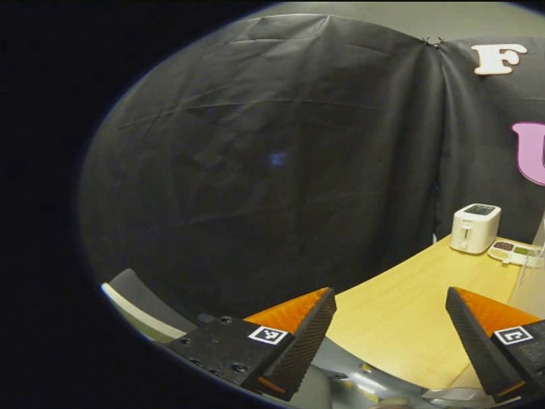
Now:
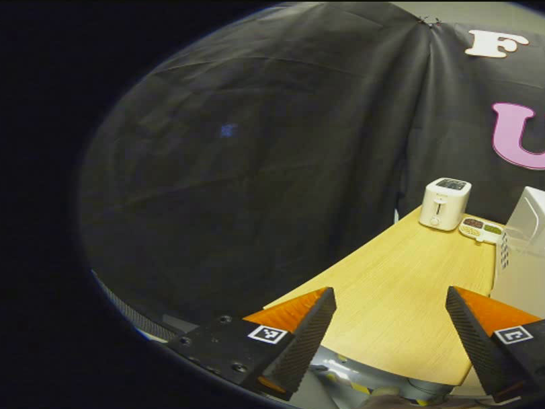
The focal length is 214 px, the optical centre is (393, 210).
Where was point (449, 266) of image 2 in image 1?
[472, 284]
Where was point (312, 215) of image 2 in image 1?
[351, 240]
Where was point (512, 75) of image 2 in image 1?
[522, 90]
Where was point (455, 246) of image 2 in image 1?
[482, 267]
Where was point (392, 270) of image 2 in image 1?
[416, 288]
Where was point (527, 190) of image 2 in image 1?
out of view
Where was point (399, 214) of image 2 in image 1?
[436, 241]
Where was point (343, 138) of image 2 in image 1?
[376, 171]
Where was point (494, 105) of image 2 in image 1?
[514, 126]
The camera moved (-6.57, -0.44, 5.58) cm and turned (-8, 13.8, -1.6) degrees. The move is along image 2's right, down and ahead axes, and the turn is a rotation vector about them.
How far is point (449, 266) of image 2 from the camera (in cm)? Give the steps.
Match in image 1: (472, 284)
Lens distortion: too large to triangulate
Depth ≈ 47.8 cm
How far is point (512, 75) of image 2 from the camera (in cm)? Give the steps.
Match in image 1: (522, 90)
Lens distortion: too large to triangulate
Depth ≈ 52.8 cm
